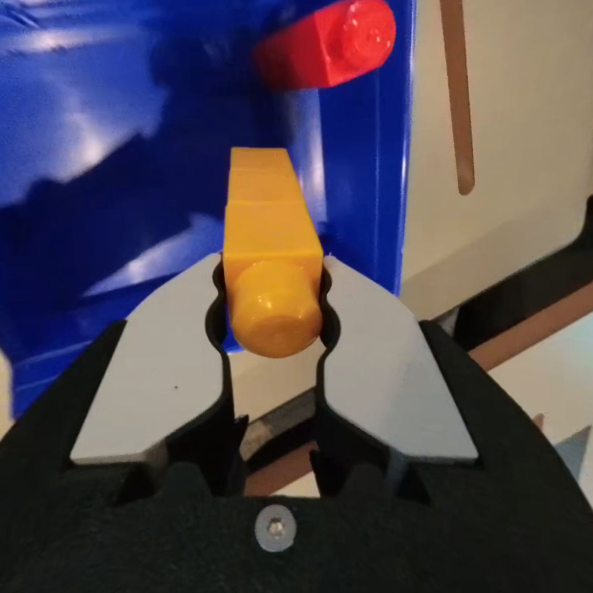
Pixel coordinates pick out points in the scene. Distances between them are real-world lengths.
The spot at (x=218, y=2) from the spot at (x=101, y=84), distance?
10.0 centimeters

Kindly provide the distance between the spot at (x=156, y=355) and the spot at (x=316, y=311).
4.6 centimeters

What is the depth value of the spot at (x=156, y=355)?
8.0 centimeters

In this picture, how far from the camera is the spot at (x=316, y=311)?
10.4 centimeters

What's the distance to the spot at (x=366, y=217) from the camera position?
28.0 centimeters

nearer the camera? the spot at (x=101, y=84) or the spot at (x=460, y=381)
The spot at (x=460, y=381)

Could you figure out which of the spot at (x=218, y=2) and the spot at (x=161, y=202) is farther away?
The spot at (x=161, y=202)

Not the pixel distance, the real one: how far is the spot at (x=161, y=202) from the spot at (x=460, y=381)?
26.5 centimeters

